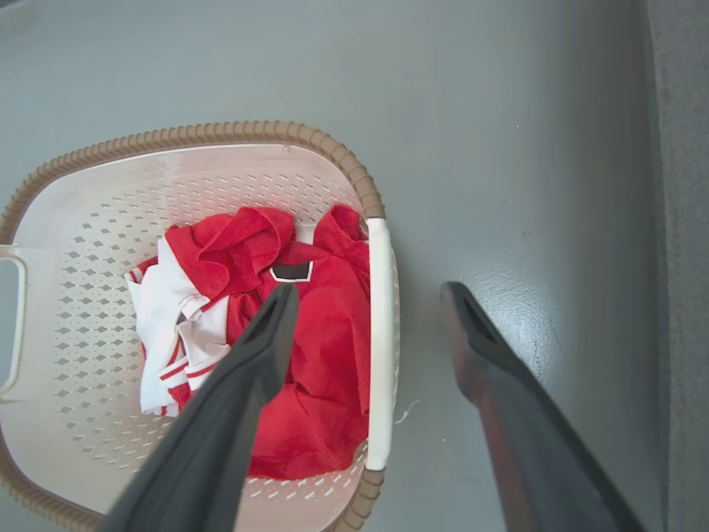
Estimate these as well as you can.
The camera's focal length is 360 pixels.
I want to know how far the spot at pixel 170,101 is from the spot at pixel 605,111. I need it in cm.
roughly 44.2 centimeters
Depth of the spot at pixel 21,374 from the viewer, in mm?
roughly 251 millimeters
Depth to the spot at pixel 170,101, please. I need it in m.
roughly 0.419 meters
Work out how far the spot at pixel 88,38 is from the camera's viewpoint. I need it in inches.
roughly 19.1 inches
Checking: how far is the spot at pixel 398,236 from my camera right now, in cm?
roughly 30.8 centimeters
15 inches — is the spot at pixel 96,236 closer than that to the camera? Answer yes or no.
yes
